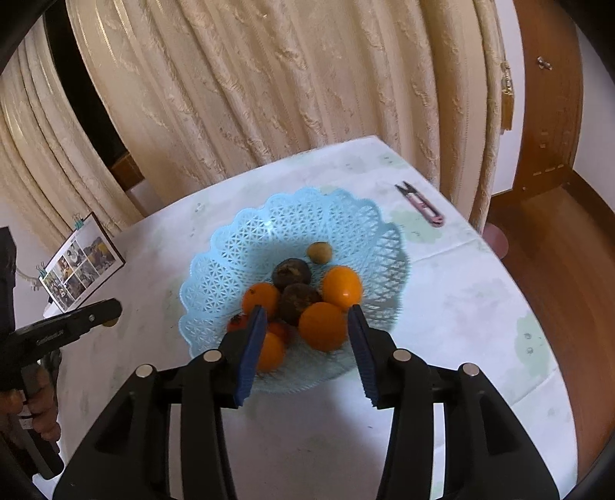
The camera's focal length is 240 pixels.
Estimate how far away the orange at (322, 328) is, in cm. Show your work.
Real size ≈ 3.8 cm
Endpoints: (322, 302), (322, 351)
Apparent size = 351 - 302 = 49 px
Distance = focal length · real size / apparent size = 240 · 3.8 / 49 = 18.6 cm
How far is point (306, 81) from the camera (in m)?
0.454
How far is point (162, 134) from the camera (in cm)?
53.8
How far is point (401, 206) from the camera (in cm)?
28.4
